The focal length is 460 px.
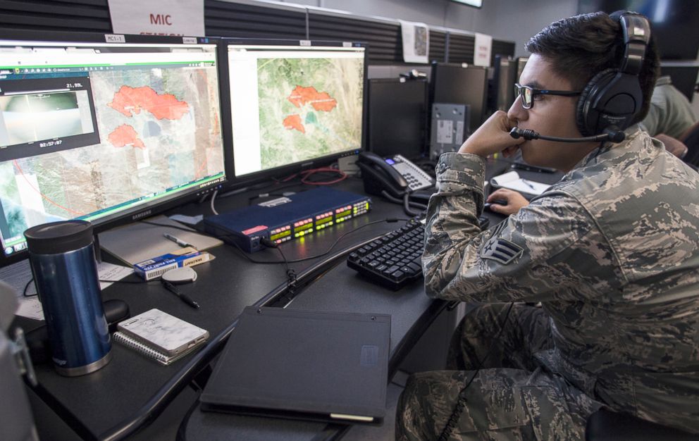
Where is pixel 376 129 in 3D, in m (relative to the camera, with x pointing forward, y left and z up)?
(1.64, -0.10, 0.32)

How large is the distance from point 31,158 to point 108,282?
244 mm

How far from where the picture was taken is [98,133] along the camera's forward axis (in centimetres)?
81

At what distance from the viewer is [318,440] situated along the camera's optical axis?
0.50 metres

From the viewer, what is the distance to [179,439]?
0.51 m

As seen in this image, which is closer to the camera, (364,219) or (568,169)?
(568,169)

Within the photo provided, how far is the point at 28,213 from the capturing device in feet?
2.40

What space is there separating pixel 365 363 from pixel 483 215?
742 millimetres

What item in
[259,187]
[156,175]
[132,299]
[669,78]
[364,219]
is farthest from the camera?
[669,78]

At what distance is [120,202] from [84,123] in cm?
16

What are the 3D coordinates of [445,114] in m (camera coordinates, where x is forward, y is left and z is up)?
(1.83, -0.38, 0.42)

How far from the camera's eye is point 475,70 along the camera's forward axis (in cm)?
209

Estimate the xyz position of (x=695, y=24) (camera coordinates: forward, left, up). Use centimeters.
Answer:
(329, -249, 141)

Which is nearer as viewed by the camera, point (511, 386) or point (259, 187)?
point (511, 386)

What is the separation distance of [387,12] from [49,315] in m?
2.64

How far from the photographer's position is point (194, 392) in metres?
0.63

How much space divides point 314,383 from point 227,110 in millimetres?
739

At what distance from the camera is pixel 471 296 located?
78cm

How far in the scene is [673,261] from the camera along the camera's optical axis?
2.26 feet

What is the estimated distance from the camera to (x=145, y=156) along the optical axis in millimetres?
913

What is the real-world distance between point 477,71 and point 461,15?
1733mm

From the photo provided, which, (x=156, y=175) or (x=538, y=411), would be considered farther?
(x=156, y=175)

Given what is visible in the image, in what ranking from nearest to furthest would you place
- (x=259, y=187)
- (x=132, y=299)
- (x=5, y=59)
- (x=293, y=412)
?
1. (x=293, y=412)
2. (x=5, y=59)
3. (x=132, y=299)
4. (x=259, y=187)
